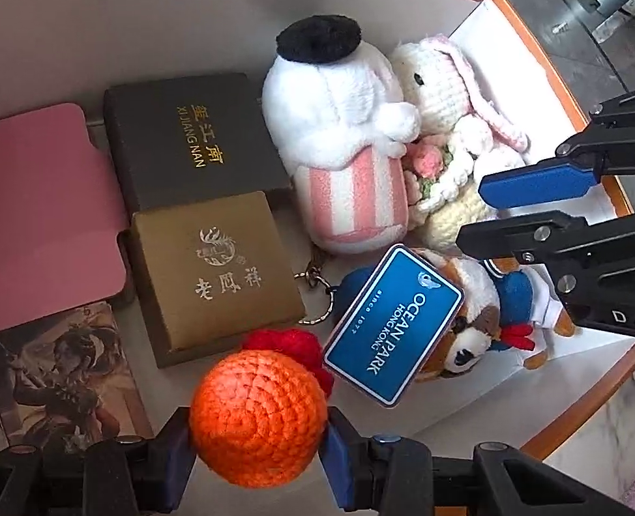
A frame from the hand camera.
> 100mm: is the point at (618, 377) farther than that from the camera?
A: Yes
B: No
A
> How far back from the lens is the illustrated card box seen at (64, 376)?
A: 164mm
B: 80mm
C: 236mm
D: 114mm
A
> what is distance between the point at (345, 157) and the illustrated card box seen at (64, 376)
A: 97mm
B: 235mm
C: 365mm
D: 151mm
D
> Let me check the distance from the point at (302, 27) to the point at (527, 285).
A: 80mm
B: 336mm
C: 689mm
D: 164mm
D
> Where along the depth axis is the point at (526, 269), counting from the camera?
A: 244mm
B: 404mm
A
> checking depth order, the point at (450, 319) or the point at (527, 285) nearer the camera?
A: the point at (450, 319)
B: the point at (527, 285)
A
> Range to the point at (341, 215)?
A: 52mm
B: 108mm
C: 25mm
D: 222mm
D
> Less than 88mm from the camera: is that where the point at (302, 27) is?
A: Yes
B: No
B
